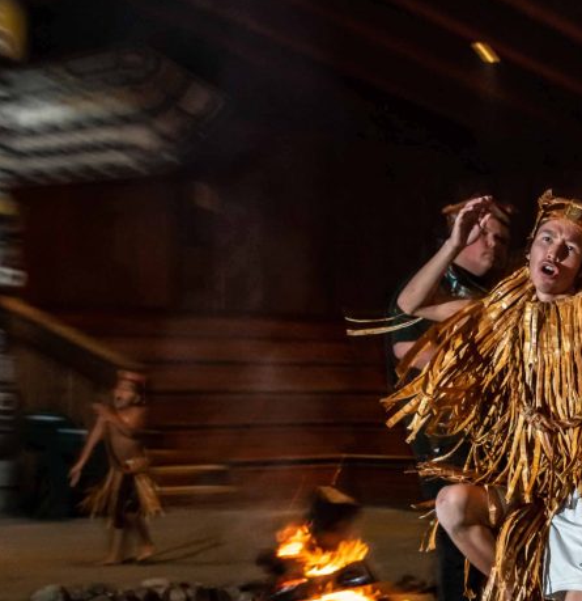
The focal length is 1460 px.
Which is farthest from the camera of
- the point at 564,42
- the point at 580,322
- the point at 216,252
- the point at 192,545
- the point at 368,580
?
the point at 216,252

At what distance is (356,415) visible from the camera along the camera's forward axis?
16271 millimetres

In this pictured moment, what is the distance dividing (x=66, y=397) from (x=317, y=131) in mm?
4758

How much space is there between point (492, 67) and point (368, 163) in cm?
257

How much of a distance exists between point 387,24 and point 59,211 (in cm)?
444

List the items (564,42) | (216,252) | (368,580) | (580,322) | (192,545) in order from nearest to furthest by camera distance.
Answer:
(580,322)
(368,580)
(192,545)
(564,42)
(216,252)

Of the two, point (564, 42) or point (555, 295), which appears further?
point (564, 42)

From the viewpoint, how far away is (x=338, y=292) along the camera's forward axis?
17.6 meters

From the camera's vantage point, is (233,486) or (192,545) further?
(233,486)

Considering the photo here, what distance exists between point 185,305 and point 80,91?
2.79 m

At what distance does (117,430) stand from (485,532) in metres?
5.28

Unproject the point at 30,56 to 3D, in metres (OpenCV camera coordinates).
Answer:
(-2.86, -2.67, 16.17)

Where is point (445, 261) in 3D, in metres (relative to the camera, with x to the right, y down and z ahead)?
(0.58, -0.15, 5.54)

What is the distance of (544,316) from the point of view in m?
4.68

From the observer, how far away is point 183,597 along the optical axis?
7719 millimetres

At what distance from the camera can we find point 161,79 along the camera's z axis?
16205 mm

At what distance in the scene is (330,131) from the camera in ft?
57.0

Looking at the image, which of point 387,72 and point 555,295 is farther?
point 387,72

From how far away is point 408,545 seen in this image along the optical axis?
1095 cm

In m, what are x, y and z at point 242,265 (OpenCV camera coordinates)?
(-0.58, -0.42, 17.51)

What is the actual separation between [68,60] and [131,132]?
1.09 meters

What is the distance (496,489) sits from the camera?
5.36 m

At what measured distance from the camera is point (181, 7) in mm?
16058
